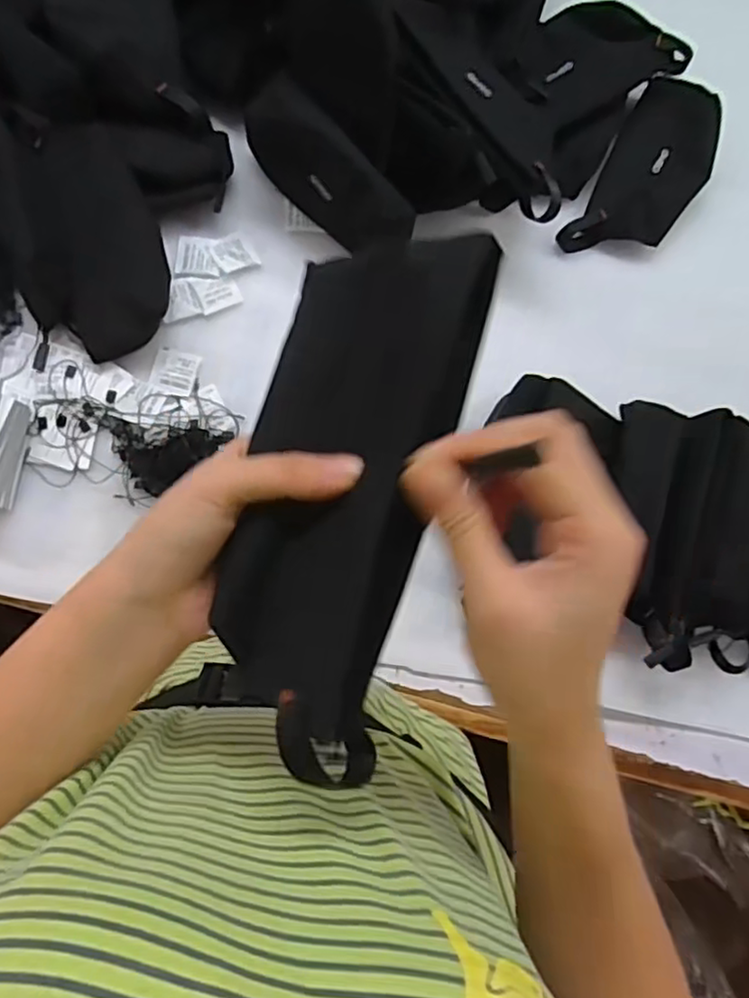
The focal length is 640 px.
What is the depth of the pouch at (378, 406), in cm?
24.7
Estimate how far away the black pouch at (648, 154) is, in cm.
63.0
